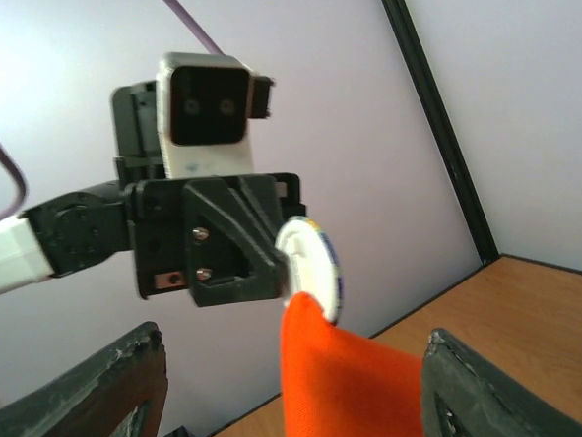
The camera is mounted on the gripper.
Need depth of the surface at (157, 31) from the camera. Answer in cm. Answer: 64.7 centimeters
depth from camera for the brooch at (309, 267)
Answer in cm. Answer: 13.3 centimeters
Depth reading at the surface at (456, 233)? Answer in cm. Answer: 85.7 centimeters
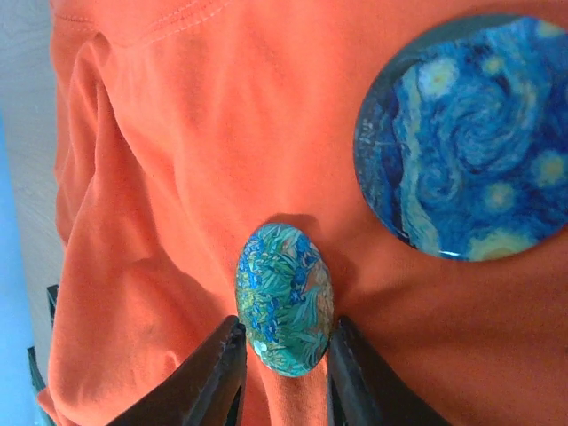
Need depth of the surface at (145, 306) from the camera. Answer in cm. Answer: 14.9 centimeters
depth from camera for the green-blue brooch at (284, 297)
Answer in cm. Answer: 8.3 centimeters
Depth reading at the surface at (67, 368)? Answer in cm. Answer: 14.9 centimeters
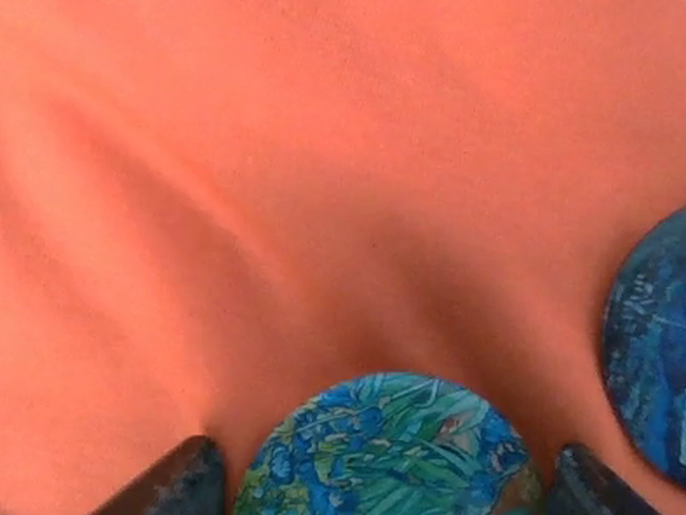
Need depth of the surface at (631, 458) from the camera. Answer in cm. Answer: 9.4 centimeters
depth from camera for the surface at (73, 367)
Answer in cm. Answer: 10.0 centimeters
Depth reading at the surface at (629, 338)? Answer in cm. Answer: 9.1 centimeters
